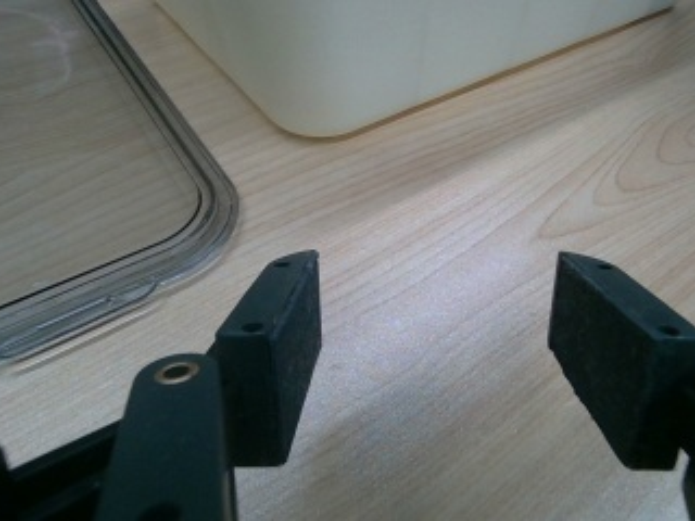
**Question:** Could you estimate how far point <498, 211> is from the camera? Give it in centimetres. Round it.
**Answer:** 17 cm.

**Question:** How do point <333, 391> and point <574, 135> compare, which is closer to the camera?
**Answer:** Point <333, 391>.

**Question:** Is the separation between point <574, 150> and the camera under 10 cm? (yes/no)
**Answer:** No.

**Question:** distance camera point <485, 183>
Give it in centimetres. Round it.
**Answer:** 18 cm.

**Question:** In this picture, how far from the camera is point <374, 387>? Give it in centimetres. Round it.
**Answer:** 13 cm.

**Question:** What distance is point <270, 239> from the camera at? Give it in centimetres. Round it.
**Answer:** 16 cm.

